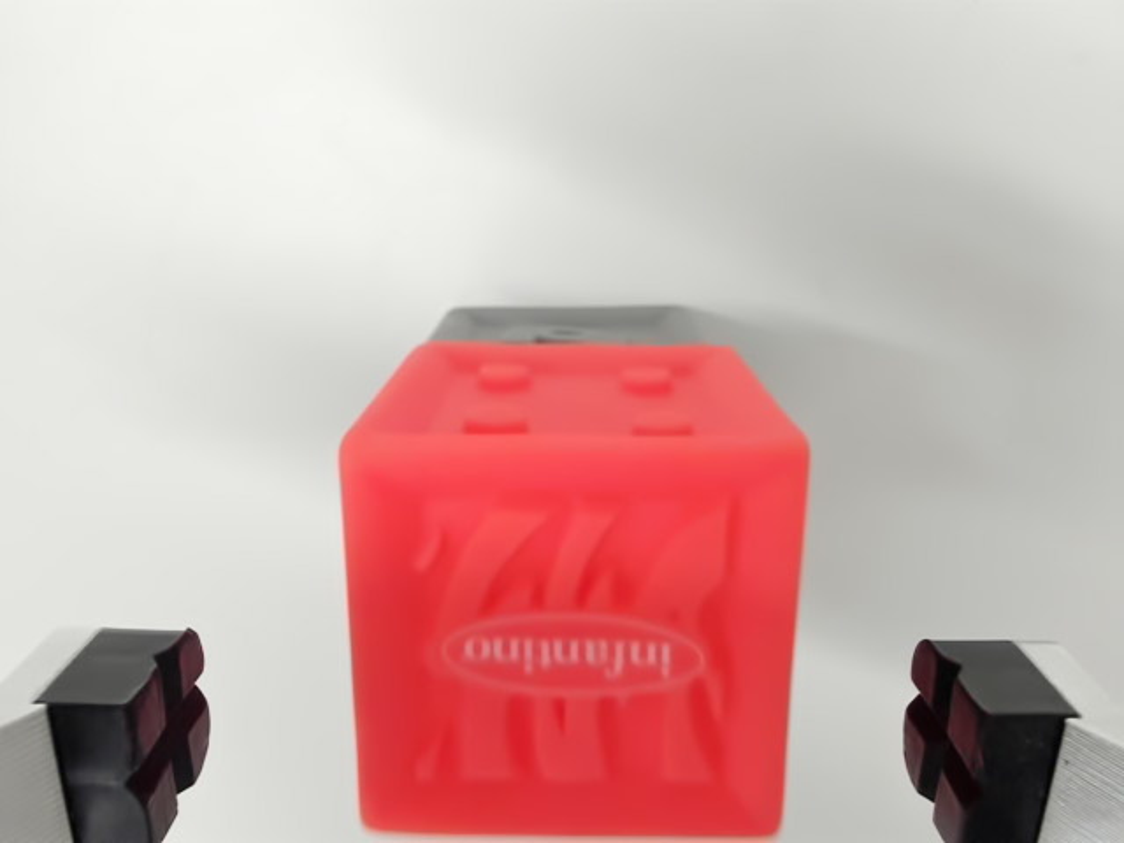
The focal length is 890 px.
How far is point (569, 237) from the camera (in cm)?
20.1
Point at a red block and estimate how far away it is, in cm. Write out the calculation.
Pixel: (575, 517)
Endpoints: (350, 586), (796, 592)
Apparent size = sqrt((796 - 350)^2 + (592 - 586)^2) = 446 px
Actual size ≈ 5.4 cm
Distance = focal length * actual size / apparent size = 890 * 5.4 / 446 = 10.8 cm
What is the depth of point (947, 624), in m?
0.226
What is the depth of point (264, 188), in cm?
19.9
